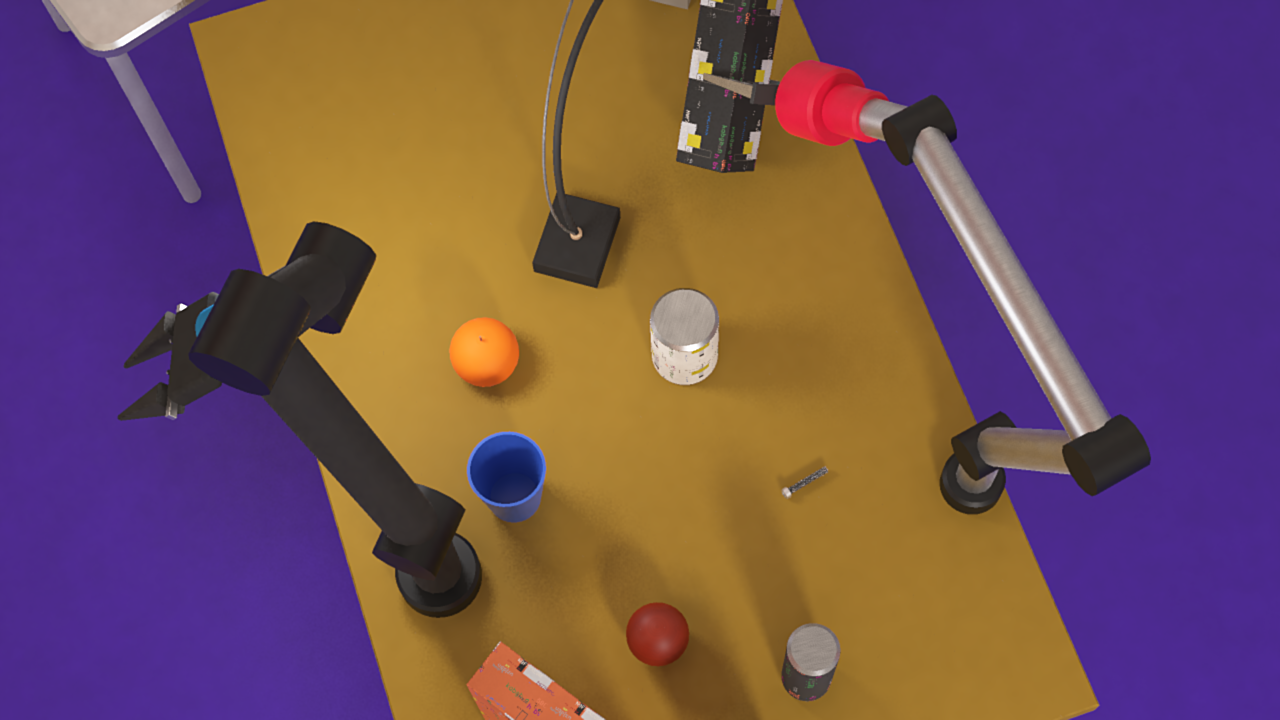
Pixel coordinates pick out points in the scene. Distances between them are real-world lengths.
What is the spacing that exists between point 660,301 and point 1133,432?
0.587 metres

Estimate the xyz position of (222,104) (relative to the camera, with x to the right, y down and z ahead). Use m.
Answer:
(-0.500, -0.306, 2.283)

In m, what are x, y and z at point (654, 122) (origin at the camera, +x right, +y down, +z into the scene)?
(0.017, -0.281, 2.260)

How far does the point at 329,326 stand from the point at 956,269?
138.2 cm

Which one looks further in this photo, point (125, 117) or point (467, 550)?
point (125, 117)

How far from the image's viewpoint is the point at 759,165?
2.235 m

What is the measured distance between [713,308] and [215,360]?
2.370ft

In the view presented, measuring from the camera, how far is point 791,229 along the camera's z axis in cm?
220.4

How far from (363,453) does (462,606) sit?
0.405m

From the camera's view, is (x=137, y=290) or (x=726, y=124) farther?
(x=137, y=290)

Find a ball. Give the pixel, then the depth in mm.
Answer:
[657,634], 1967 mm

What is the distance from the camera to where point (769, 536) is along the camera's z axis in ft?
6.793

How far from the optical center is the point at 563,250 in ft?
7.117

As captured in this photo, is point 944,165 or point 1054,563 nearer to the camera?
point 944,165

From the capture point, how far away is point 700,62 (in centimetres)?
214.1

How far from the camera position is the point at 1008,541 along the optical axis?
2.062 metres

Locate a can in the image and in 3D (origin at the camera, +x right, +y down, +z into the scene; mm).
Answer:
[684,336], at (48, -25, 2040)

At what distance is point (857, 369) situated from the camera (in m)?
2.139

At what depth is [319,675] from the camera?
103.76 inches
